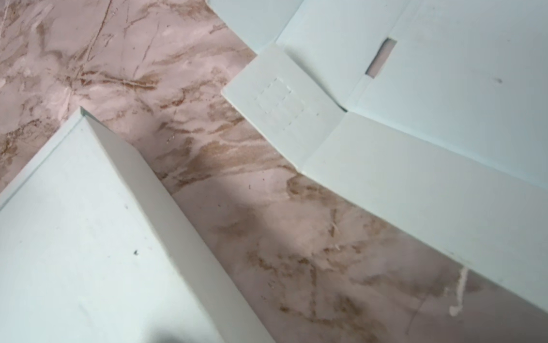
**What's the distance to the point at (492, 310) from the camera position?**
11.3 centimeters

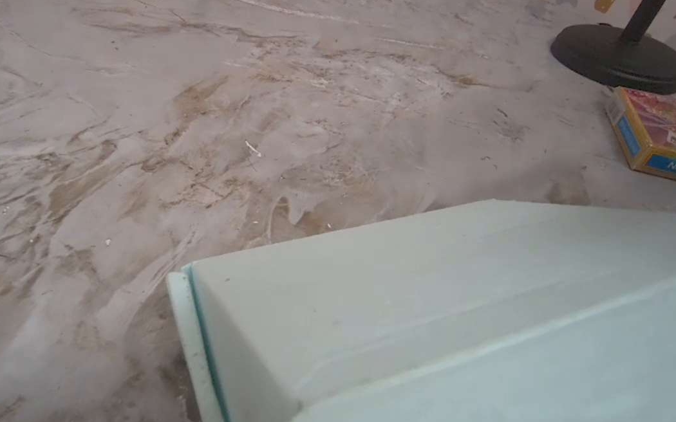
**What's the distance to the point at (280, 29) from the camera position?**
42.5 centimeters

